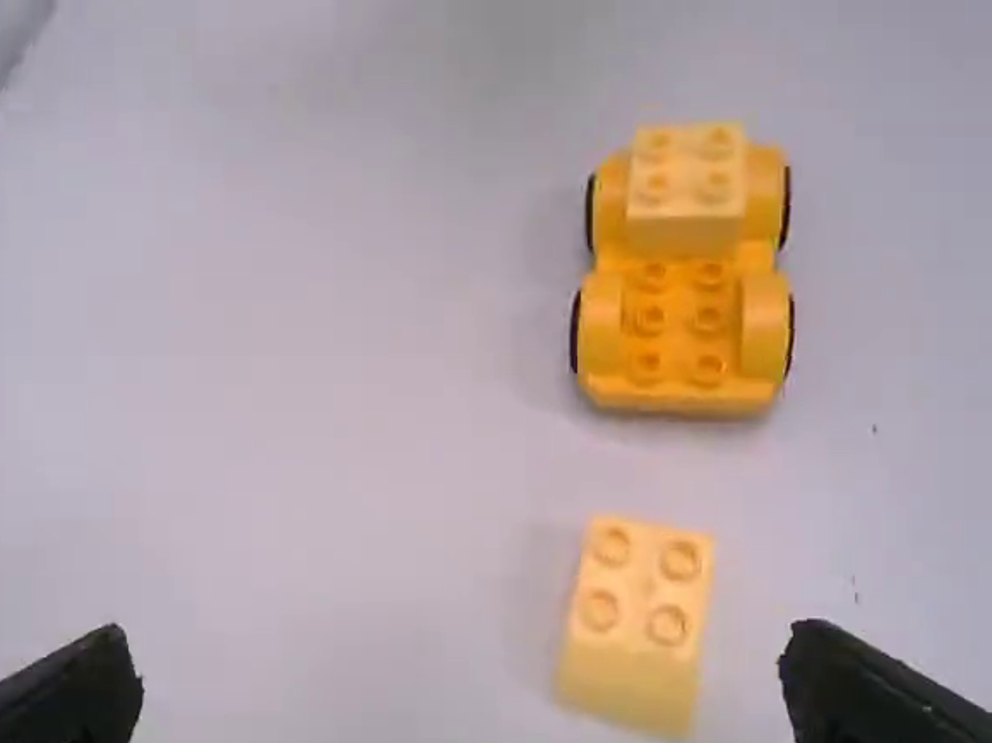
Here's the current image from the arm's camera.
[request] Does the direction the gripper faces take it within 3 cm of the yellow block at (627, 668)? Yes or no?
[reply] no
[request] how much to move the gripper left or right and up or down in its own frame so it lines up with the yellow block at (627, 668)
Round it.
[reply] right: 4 cm, down: 5 cm
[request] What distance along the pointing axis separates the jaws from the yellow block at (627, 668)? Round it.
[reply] 4 cm
